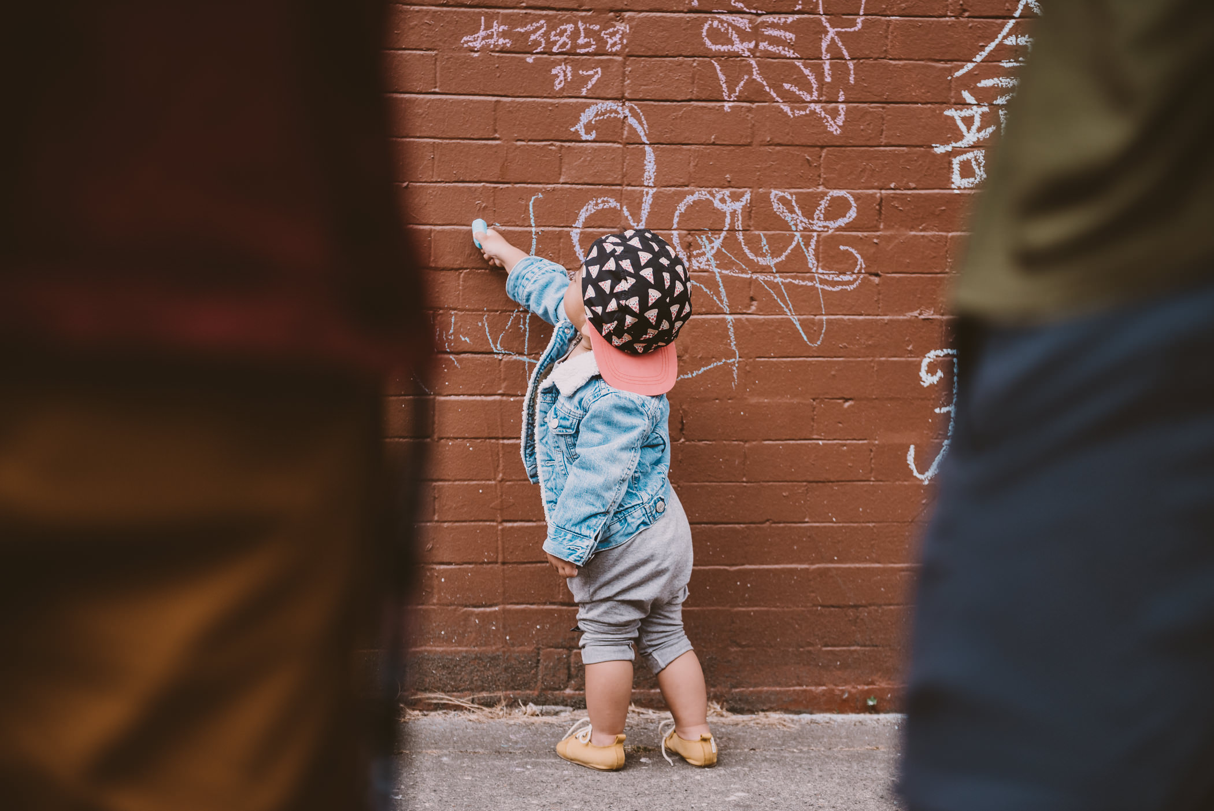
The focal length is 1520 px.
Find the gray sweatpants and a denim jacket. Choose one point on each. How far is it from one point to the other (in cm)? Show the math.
Gray sweatpants: pixel (636, 595), depth ≈ 224.0 cm
Denim jacket: pixel (587, 434), depth ≈ 222.0 cm
Offset in the image plane ≈ 25.0 cm
Depth offset = 224.0 − 222.0 = 2.0 cm
Straight-line distance = √(offset in the image plane² + depth offset²) = √(25.0² + 2.0²) = 25.1 cm
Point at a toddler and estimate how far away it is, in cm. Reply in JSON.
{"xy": [614, 475], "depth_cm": 218.9}
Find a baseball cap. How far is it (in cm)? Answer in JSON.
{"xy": [635, 309], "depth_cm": 219.9}
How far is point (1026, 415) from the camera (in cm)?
115.1
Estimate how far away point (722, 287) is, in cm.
240.2
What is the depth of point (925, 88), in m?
2.397
